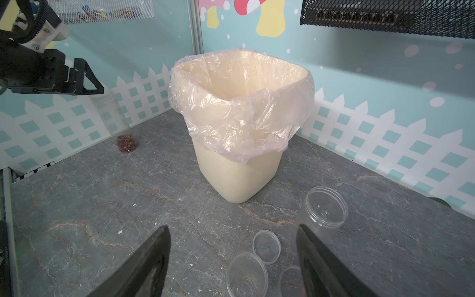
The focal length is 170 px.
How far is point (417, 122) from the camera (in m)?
0.416
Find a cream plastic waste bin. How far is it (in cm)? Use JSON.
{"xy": [239, 180], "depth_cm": 33.1}
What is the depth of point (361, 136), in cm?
51.4
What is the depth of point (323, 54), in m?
0.484
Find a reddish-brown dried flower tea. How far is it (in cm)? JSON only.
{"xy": [126, 144], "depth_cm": 52.4}
